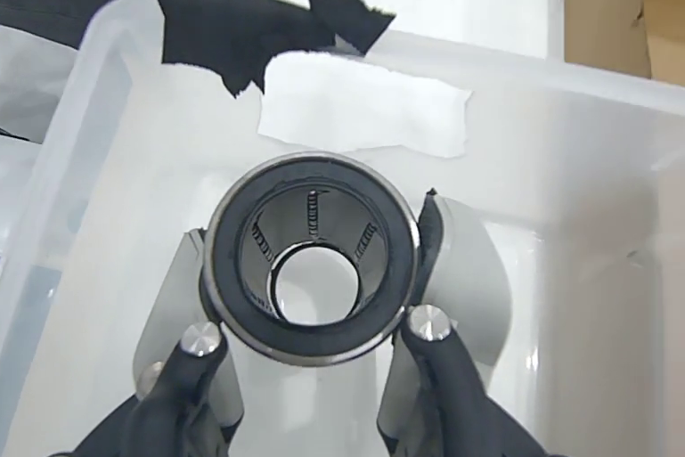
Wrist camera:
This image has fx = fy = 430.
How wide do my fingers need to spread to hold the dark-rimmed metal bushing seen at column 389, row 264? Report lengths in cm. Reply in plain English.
From the image, the width of the dark-rimmed metal bushing seen at column 389, row 264 is estimated at 5.1 centimeters.
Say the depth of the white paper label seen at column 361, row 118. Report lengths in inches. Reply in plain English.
Relative to the camera, the white paper label seen at column 361, row 118 sits at a depth of 6.1 inches.
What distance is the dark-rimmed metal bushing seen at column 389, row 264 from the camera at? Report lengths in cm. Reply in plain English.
Relative to the camera, the dark-rimmed metal bushing seen at column 389, row 264 sits at a depth of 10.5 centimeters.
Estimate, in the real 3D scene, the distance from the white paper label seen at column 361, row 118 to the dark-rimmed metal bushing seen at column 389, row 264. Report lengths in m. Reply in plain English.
The white paper label seen at column 361, row 118 and the dark-rimmed metal bushing seen at column 389, row 264 are 0.071 meters apart.
